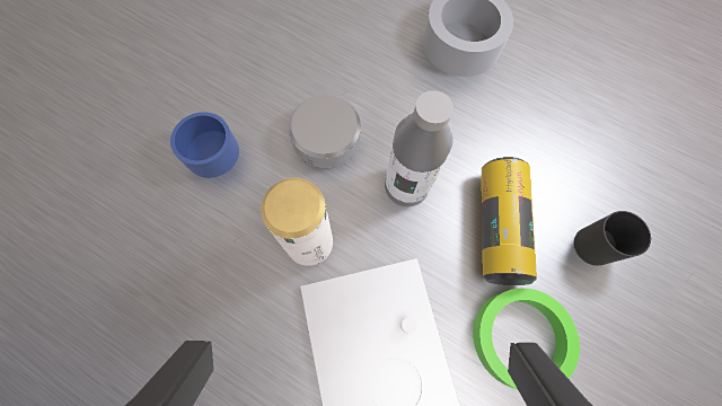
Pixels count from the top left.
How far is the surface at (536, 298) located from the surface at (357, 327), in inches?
7 inches

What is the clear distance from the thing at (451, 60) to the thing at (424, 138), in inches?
6 inches

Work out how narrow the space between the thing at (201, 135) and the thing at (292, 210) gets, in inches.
4 inches

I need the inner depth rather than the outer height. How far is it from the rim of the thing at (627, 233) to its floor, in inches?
2 inches

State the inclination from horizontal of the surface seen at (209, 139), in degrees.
0 degrees

